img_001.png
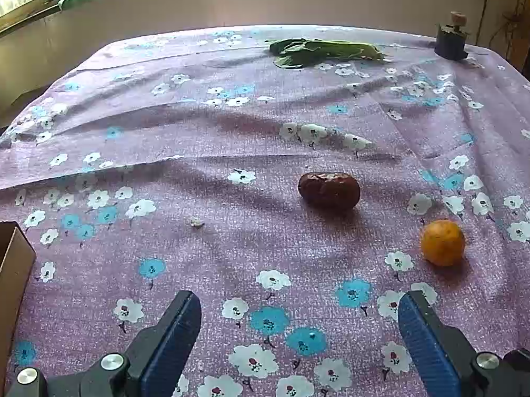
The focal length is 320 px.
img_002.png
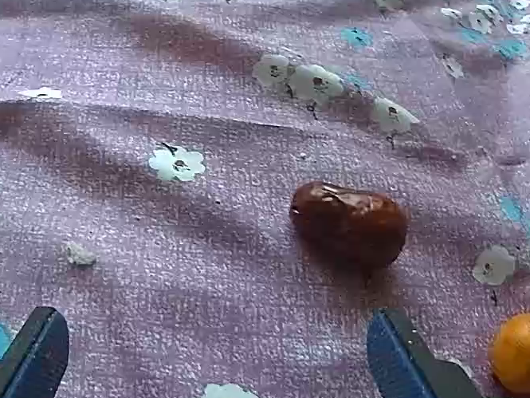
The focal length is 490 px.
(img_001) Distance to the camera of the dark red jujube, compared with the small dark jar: closer.
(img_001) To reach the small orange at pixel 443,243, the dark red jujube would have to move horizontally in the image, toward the right.
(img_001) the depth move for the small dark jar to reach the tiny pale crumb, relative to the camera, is closer
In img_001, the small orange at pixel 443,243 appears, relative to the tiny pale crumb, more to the right.
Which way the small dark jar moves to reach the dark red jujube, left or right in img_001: left.
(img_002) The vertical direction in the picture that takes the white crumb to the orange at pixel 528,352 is down.
